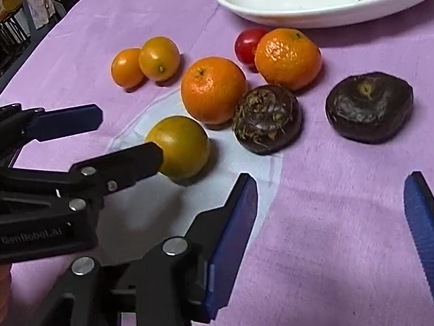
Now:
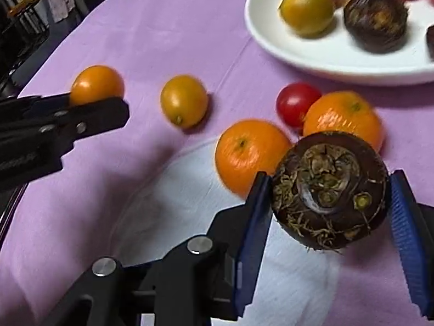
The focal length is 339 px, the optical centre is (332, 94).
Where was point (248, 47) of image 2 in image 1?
[214, 16]
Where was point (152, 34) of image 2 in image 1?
[131, 16]
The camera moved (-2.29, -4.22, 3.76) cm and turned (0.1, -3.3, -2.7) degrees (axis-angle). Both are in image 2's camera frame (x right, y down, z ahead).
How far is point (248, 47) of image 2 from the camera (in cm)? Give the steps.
In image 1: (214, 16)
Lens distortion: too large to triangulate
Depth ≈ 28.3 cm
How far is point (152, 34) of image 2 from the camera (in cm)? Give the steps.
In image 1: (131, 16)
Lens distortion: too large to triangulate
Depth ≈ 35.2 cm
